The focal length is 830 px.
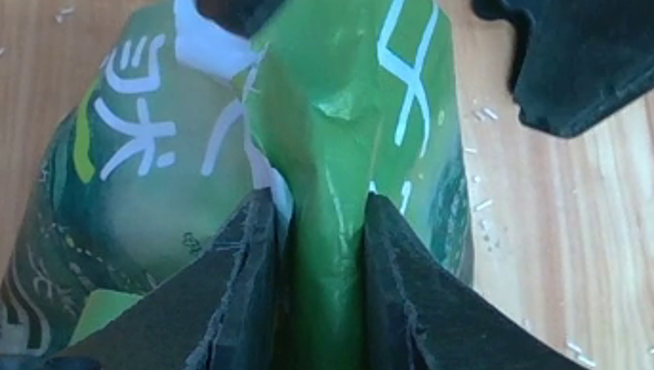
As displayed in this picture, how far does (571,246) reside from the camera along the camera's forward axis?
1.152 feet

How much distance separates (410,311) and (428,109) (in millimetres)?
71

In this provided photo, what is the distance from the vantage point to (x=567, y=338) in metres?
0.342

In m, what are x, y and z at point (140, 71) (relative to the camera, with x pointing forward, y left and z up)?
(0.180, 0.041, 0.025)

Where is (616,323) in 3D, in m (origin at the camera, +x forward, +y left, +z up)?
(0.348, -0.120, -0.057)

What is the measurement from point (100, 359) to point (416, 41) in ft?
0.321

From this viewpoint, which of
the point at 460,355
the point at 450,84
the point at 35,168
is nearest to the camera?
the point at 460,355

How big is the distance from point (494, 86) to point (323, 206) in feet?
0.820

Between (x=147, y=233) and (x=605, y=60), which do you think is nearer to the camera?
(x=605, y=60)

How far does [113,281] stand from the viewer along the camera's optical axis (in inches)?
7.21

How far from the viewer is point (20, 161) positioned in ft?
1.027

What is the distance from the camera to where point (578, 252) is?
351 millimetres

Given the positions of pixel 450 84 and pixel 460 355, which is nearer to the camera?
pixel 460 355

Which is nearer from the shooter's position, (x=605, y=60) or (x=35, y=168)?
(x=605, y=60)

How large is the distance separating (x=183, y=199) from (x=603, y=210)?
0.241 metres

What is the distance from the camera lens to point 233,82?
16.8 centimetres

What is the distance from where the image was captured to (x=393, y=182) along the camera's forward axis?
144 mm

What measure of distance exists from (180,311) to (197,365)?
16 millimetres

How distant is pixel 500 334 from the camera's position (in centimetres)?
8.9

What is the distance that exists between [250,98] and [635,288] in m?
0.263

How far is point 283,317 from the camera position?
5.00 inches

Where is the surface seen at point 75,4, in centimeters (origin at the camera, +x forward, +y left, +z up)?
(33.0, 10.3, 7.4)

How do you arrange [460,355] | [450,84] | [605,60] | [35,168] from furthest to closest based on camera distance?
1. [35,168]
2. [450,84]
3. [605,60]
4. [460,355]
